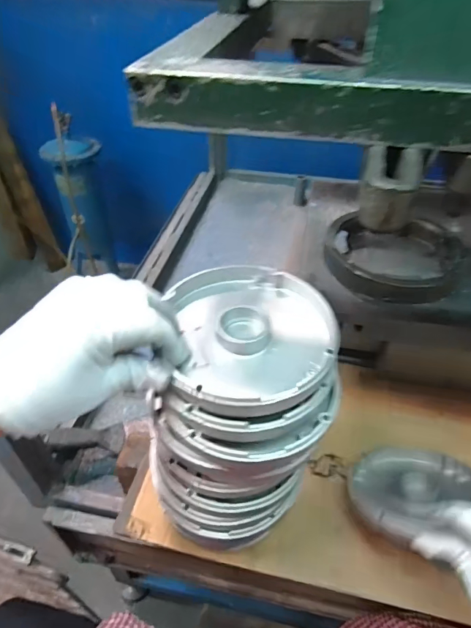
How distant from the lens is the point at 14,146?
1739 millimetres

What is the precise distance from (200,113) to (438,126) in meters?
0.15

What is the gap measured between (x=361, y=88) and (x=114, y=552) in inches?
27.97

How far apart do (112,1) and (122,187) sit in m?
0.64

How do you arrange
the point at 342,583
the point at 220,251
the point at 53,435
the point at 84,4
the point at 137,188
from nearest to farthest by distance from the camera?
1. the point at 342,583
2. the point at 53,435
3. the point at 220,251
4. the point at 84,4
5. the point at 137,188

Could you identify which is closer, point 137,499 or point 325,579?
point 325,579

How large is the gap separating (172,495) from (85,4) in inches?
66.93

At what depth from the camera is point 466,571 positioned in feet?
1.15

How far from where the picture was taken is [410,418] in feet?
1.88

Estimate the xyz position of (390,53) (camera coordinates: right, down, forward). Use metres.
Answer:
(0.091, -0.152, 0.245)

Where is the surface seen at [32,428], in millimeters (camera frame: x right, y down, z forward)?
(-122, 69, 254)

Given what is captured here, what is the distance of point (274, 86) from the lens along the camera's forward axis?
26.0 cm

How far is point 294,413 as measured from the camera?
0.29 metres

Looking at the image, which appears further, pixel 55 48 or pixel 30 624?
pixel 55 48

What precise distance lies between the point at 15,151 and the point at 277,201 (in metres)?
1.22

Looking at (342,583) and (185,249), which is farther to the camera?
(185,249)

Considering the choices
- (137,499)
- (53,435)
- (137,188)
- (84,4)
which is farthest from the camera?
(137,188)

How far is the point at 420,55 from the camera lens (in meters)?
0.24

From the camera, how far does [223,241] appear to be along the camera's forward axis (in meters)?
1.09

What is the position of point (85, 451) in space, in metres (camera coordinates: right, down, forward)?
(-0.238, 0.218, 0.669)

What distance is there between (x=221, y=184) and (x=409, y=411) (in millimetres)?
981

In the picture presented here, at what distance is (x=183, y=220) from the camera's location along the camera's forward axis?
1126 mm

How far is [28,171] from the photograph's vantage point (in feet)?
5.88
